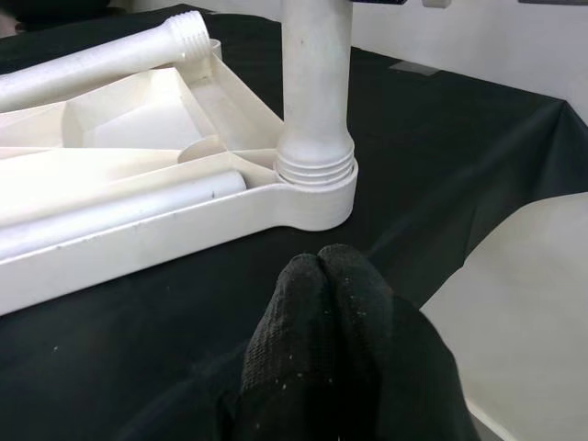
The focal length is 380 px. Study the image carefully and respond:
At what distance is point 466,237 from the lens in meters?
0.327

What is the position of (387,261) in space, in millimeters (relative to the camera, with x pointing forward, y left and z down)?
(252, -60, 27)

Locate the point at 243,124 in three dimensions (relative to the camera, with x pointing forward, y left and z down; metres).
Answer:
(0.354, 0.052, -0.091)

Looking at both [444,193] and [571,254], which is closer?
[444,193]

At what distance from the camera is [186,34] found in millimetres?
372

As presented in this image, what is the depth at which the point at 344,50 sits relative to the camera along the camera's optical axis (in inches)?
7.78

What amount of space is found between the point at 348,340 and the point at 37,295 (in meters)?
0.215

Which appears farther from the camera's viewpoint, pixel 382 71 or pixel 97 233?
pixel 382 71

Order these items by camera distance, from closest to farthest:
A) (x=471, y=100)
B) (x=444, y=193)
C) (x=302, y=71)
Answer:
(x=302, y=71) → (x=444, y=193) → (x=471, y=100)

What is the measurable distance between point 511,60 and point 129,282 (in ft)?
1.457

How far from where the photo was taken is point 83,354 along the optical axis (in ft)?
0.640

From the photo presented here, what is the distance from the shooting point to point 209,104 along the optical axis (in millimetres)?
390

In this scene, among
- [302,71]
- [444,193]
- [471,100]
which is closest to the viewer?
[302,71]

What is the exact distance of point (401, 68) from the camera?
19.77 inches

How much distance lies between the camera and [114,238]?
209 millimetres

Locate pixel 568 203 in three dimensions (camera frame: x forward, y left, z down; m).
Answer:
(0.438, -0.316, -0.021)

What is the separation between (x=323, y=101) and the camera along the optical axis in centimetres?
20.8

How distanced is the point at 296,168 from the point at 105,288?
0.443 feet

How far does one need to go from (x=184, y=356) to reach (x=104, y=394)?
0.040 metres

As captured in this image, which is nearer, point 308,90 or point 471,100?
point 308,90

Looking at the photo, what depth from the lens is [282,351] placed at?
6.1cm

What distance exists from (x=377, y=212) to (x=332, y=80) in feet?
0.342

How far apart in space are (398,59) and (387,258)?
1.245 feet
